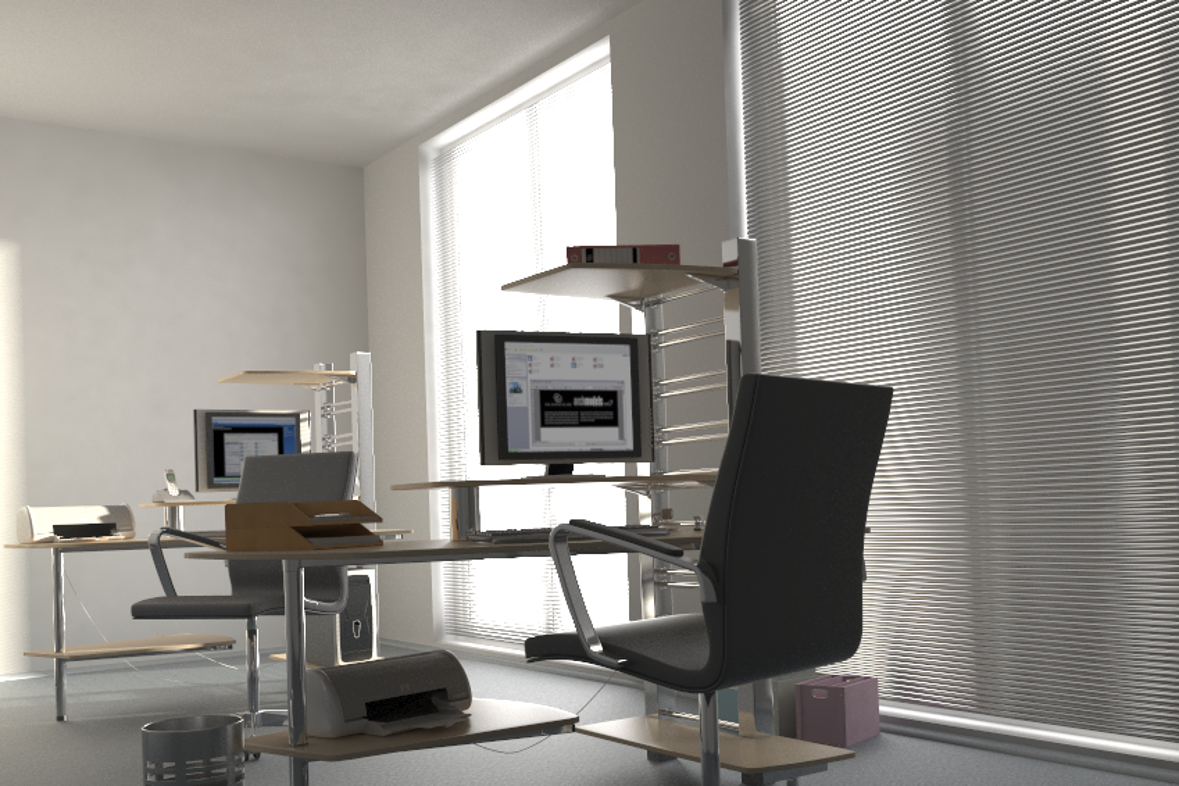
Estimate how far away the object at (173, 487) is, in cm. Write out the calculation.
Edge pixels: (152, 497), (194, 497)
Actual span ≈ 19.1 cm
Apparent span = 194 - 152 = 42 px
Focal length ≈ 1230 px
Depth = focal length × actual span / apparent span = 1230 × 19.1 / 42 = 559.4 cm
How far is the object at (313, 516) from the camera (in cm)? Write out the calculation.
Edge pixels: (225, 517), (373, 510)
Actual span ≈ 36.5 cm
Apparent span = √((373 - 225)² + (517 - 510)²) = 148 px
Depth = focal length × actual span / apparent span = 1230 × 36.5 / 148 = 303.3 cm
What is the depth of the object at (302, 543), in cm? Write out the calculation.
Edge pixels: (225, 541), (380, 535)
Actual span ≈ 38.2 cm
Apparent span = √((380 - 225)² + (541 - 535)²) = 155 px
Depth = focal length × actual span / apparent span = 1230 × 38.2 / 155 = 303.1 cm
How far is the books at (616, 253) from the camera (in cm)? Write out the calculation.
Edge pixels: (566, 256), (680, 253)
Actual span ≈ 33.4 cm
Apparent span = √((680 - 566)² + (256 - 253)²) = 114 px
Depth = focal length × actual span / apparent span = 1230 × 33.4 / 114 = 360.4 cm
